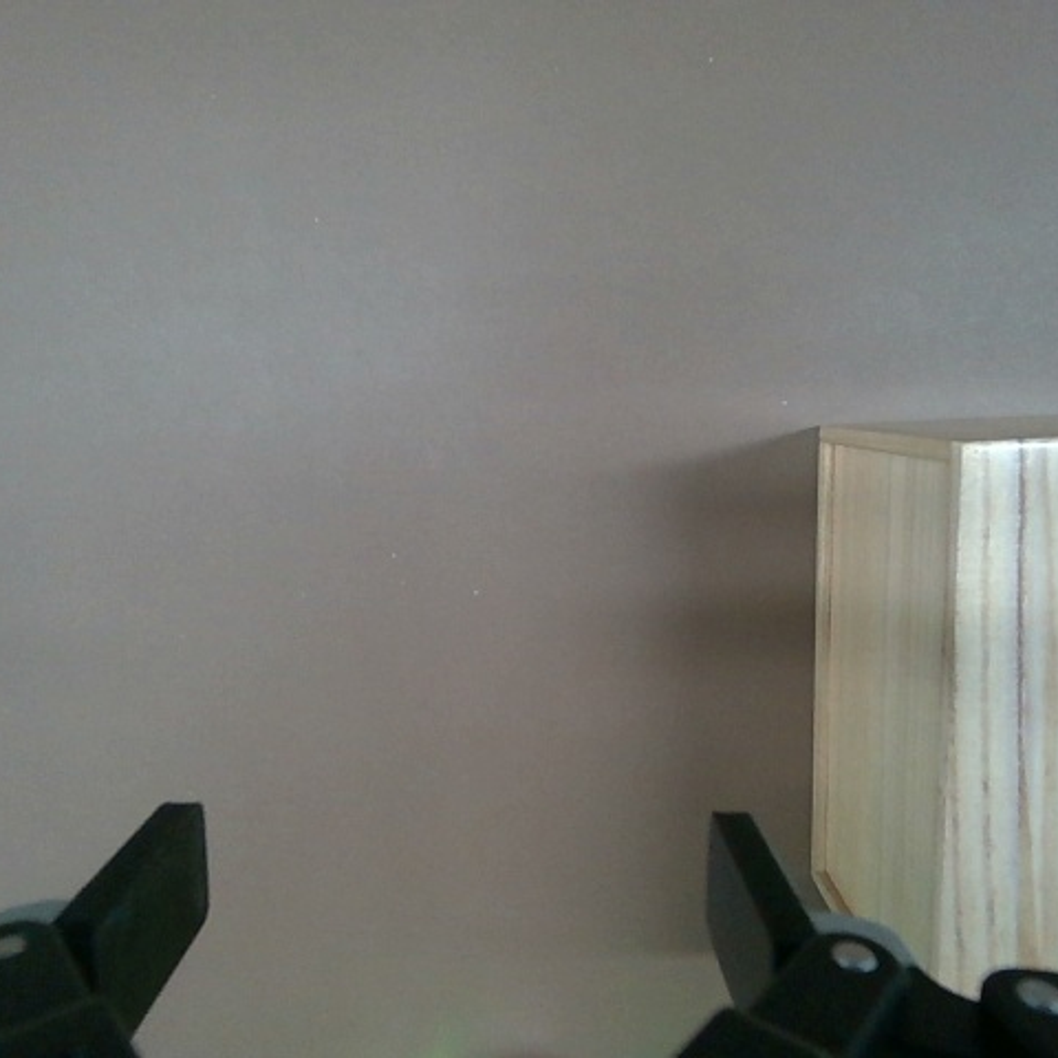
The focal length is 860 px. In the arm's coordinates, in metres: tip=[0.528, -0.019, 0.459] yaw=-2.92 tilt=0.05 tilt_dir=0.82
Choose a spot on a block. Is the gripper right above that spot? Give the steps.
Block: at (1012, 715)
Spot straight below the gripper: (526, 548)
Offset right in the image: about 0.242 m
Offset up in the image: about -0.060 m
Image right, in the arm's axes = (cos(yaw), sin(yaw)) = (cos(-2.92), sin(-2.92)) = (-0.976, -0.220)
Image up, in the arm's axes = (-sin(yaw), cos(yaw)) = (0.220, -0.976)
Move = offset right * image right + offset up * image up = 0.242 * (-0.976, -0.220) + (-0.060) * (0.220, -0.976) = (-0.249, 0.005) m
New position = tip + move = (0.528, -0.019) + (-0.249, 0.005) = (0.279, -0.014) m
Distance to move = sqrt((-0.249)^2 + 0.005^2) = 0.249 m
Lined up (within 0.02 m)? 0.249 >= 0.02, so no
